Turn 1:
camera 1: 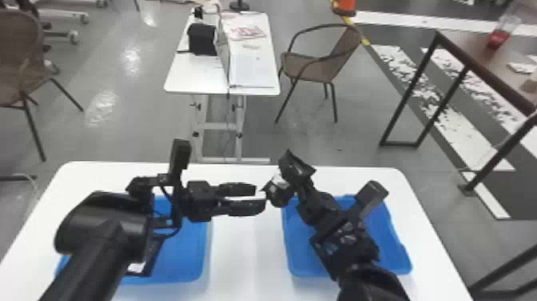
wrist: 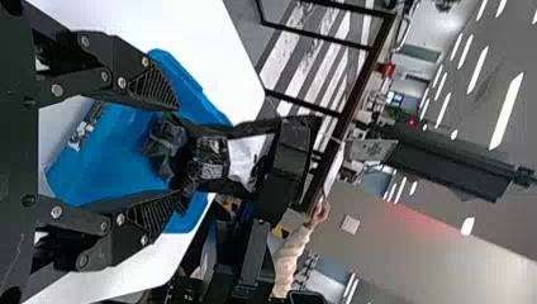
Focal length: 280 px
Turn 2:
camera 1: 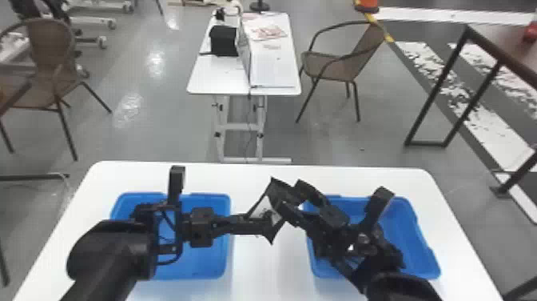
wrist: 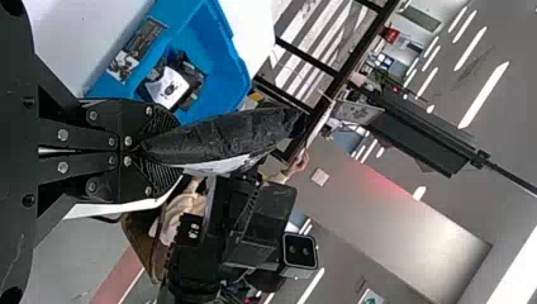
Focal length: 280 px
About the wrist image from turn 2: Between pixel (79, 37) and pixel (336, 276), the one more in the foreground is pixel (79, 37).
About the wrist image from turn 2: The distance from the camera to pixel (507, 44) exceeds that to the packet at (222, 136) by 4.52 m.
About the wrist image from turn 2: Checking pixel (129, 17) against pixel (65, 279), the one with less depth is pixel (129, 17).
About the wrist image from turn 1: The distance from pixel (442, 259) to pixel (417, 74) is 8.76 m.
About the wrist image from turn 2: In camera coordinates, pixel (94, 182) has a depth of 0.14 m.
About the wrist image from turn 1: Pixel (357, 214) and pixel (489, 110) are 4.11 m apart.
